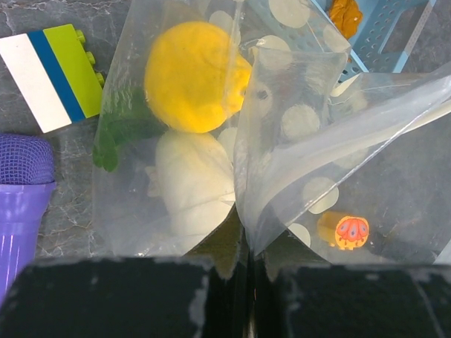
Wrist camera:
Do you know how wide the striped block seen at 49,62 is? 5.3 cm
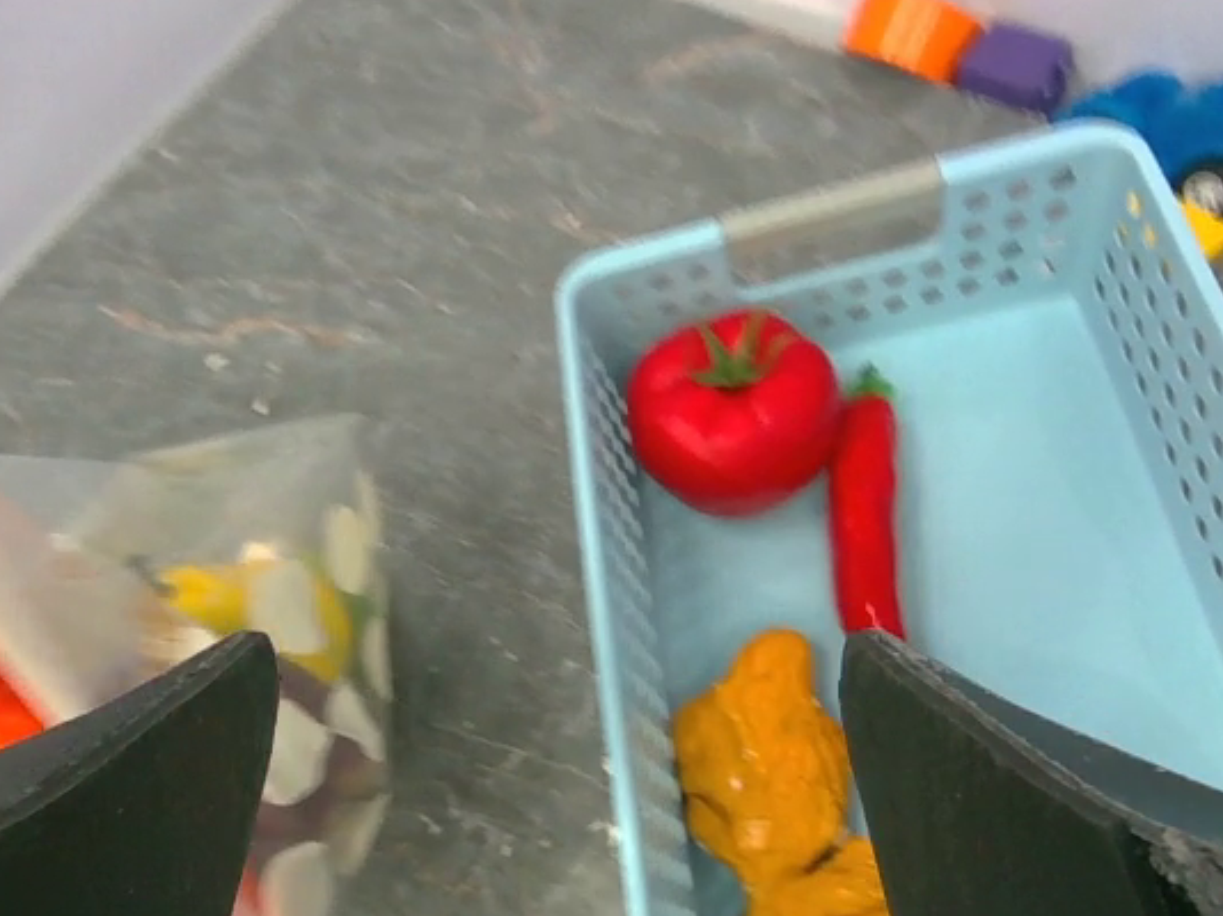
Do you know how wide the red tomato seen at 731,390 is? 7.6 cm
